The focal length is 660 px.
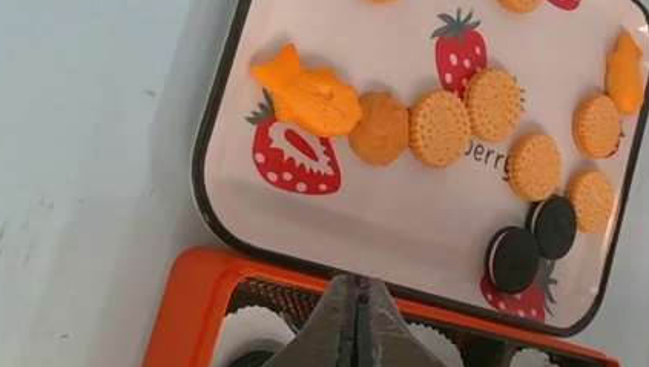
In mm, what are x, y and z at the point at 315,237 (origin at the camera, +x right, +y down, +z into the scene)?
(-4, 30, 367)

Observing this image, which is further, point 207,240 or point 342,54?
point 342,54

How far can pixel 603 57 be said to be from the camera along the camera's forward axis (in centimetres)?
50.0

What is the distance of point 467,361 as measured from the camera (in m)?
0.422

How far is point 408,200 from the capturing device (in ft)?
1.324

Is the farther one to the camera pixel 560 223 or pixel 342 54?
pixel 560 223

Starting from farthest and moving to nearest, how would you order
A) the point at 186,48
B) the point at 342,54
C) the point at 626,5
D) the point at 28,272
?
1. the point at 626,5
2. the point at 342,54
3. the point at 186,48
4. the point at 28,272

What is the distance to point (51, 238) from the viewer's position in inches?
11.60

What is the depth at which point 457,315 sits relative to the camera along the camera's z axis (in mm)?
381

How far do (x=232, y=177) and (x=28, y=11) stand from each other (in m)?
0.116

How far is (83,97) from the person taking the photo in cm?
29.9

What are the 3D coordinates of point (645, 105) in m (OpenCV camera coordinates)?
(0.260, -0.063, 0.520)

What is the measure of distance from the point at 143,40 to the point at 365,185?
14.6cm

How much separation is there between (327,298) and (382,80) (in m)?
0.276

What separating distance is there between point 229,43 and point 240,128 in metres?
0.043

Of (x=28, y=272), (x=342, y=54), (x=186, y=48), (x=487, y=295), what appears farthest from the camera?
(x=487, y=295)

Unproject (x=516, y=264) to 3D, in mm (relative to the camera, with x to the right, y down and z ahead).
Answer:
(132, 56, 445)

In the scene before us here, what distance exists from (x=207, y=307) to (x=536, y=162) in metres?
0.265

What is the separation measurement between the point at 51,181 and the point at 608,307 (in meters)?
0.444

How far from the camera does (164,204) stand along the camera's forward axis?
12.68 inches

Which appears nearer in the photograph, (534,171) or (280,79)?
(280,79)

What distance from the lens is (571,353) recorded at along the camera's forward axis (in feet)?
1.479

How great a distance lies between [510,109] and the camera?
0.432 m
